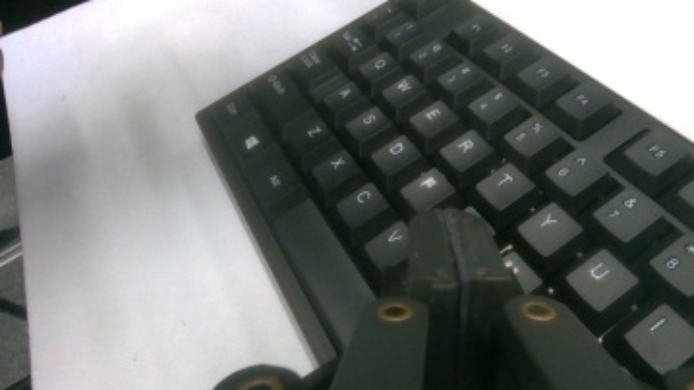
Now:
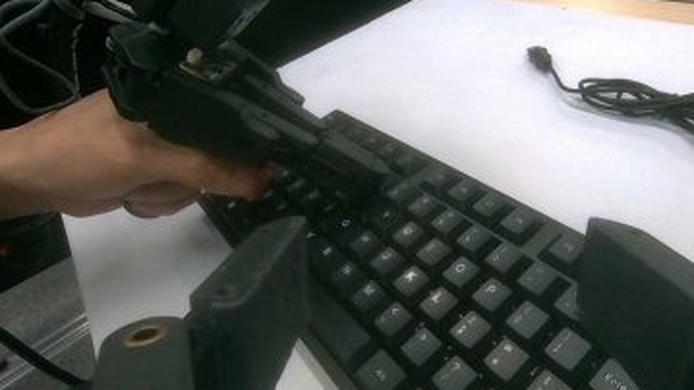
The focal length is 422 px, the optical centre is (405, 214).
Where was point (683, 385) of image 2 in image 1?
on the gripper
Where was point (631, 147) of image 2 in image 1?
out of view
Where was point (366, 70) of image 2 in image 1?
out of view
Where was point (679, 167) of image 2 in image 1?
out of view
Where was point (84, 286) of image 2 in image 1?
[25, 241]
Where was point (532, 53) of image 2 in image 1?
out of view
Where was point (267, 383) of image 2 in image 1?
on the gripper
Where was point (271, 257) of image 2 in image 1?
on the gripper
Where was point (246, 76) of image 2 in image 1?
out of view
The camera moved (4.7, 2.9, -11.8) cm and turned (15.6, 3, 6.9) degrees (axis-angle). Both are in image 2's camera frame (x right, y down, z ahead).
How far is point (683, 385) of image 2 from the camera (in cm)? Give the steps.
Match in image 1: it moves with the camera, so can't triangulate
Estimated depth ≈ 7.0 cm
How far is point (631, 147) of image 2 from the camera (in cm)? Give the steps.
Match in image 1: out of view, so can't triangulate
Estimated depth ≈ 26.7 cm
